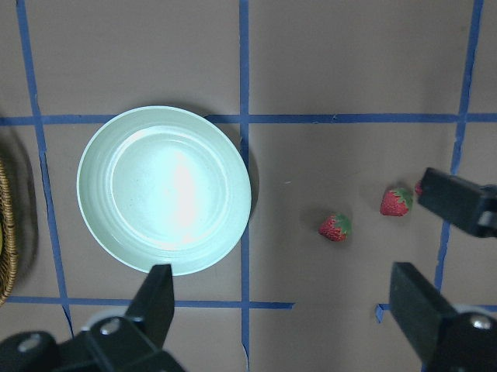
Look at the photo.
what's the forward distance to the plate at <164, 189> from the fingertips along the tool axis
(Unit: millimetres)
262 millimetres.

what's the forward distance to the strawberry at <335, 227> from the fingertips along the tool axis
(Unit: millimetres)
244 millimetres.

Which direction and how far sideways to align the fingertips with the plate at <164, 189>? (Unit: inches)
Left by 4.8 inches.

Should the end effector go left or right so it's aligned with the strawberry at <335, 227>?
Right.

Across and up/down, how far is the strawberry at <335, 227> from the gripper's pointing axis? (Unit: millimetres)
Right by 74 millimetres, down by 60 millimetres.

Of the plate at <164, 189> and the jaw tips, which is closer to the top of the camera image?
The plate at <164, 189>.

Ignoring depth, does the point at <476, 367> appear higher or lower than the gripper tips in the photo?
Lower.

